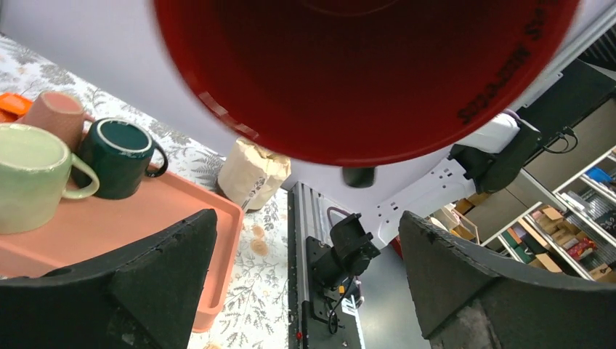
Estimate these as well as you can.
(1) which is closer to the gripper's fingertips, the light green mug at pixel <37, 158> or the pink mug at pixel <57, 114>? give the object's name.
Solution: the light green mug
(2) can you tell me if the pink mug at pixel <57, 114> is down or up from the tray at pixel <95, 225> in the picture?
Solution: up
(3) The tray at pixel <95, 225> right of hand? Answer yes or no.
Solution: no
